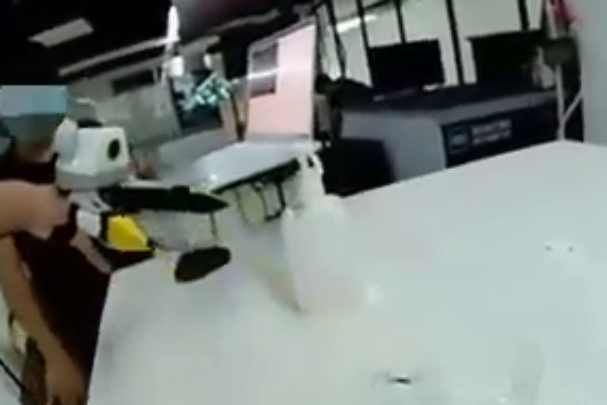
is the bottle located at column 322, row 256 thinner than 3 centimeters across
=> nope
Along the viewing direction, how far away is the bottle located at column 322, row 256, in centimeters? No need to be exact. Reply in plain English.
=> The camera sees the bottle located at column 322, row 256 at a depth of 50 centimeters.
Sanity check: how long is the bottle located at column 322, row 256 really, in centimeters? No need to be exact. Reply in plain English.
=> The estimate for the length of the bottle located at column 322, row 256 is 18 centimeters.
